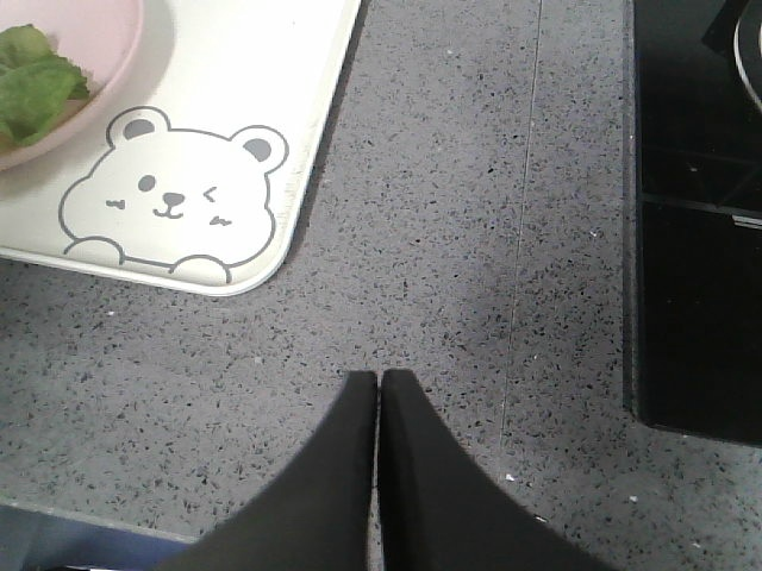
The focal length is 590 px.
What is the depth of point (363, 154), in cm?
33.6
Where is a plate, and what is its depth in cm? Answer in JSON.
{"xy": [93, 32], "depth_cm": 36.0}
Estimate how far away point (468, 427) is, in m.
0.264
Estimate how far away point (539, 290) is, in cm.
29.6
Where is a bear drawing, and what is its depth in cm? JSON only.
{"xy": [173, 196], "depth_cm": 31.8}
